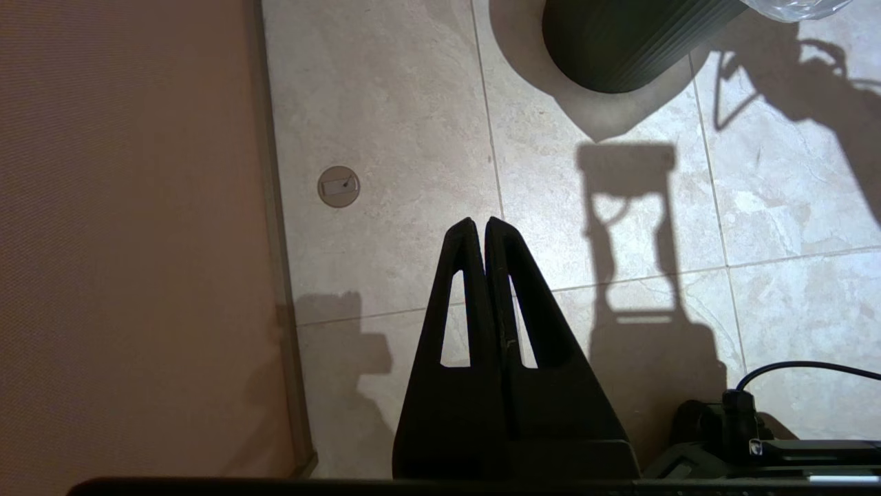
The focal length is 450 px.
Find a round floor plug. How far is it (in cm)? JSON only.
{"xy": [339, 187], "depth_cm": 63.0}
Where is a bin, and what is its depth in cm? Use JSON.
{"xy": [619, 47], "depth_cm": 52.1}
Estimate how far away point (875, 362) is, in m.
0.621
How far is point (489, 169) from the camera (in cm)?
63.5
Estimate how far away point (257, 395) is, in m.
0.484
